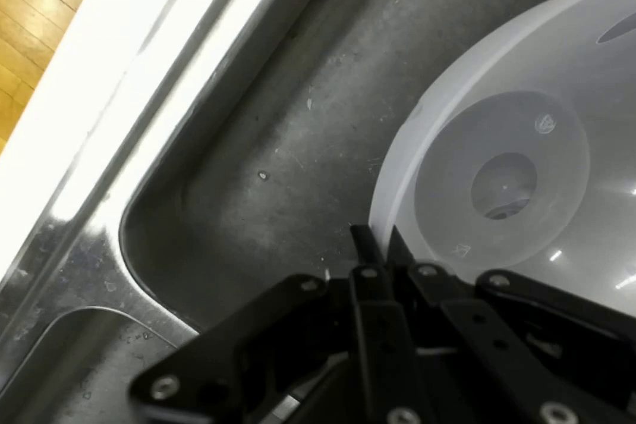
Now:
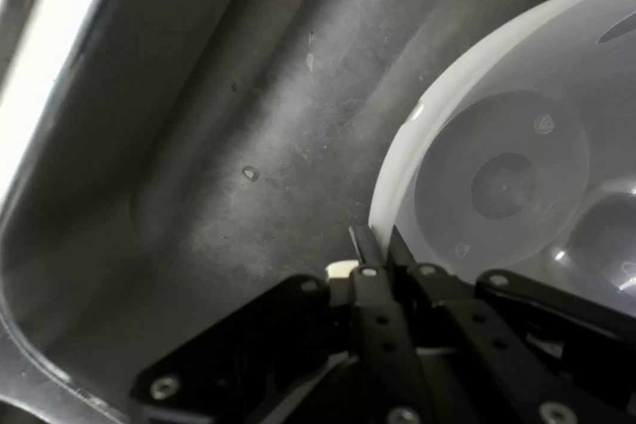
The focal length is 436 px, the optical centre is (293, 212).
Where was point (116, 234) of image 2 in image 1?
[173, 212]
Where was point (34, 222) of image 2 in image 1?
[143, 202]
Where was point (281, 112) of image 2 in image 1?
[287, 136]
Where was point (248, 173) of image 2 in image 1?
[262, 175]
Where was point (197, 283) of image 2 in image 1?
[221, 250]
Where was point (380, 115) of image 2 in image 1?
[353, 142]
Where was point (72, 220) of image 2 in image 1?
[156, 202]
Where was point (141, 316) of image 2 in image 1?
[190, 268]
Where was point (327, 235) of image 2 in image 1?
[313, 221]
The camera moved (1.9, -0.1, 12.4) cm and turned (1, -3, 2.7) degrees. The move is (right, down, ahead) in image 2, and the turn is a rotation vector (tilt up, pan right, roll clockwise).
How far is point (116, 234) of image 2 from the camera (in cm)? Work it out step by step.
Match in image 1: (173, 212)
Lens distortion: small
Without the rotation = (173, 212) rotated by (-1, 3, -2.7) degrees = (198, 225)
Shift in x = 198 − 116 = 82 px
Pixels from centre = 198 − 293 = -95 px
Depth = (focal length × move right − pixels from centre × move ahead) / shift = (436 × 1.9 − (-95) × 12.4) / 82 = (828.4 − (-1178)) / 82 = 2006.4 / 82 = 24.5 cm
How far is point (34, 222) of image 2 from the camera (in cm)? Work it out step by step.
Match in image 1: (143, 202)
Lens distortion: small
Without the rotation = (143, 202) rotated by (-1, 3, -2.7) degrees = (168, 216)
Shift in x = 168 − 34 = 134 px
Pixels from centre = 168 − 293 = -125 px
Depth = (focal length × move right − pixels from centre × move ahead) / shift = (436 × 1.9 − (-125) × 12.4) / 134 = (828.4 − (-1550)) / 134 = 2378.4 / 134 = 17.7 cm
